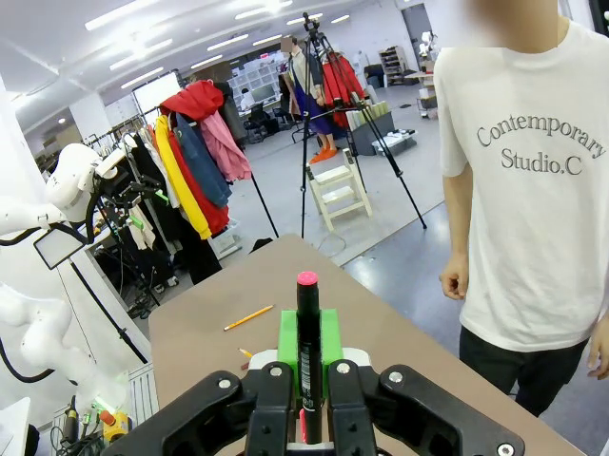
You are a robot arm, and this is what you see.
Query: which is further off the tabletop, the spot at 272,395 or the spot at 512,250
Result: The spot at 272,395 is higher.
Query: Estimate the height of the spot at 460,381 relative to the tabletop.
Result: Its height is 0.0 centimetres.
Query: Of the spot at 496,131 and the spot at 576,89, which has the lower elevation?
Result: The spot at 496,131 is lower.
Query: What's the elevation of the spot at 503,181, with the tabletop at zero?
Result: Its height is 29.7 centimetres.
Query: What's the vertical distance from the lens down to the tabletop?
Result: The camera is at 56.5 centimetres.
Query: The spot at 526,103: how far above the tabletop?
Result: It's 42.5 centimetres up.
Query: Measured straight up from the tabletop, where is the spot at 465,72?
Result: Its height is 47.1 centimetres.
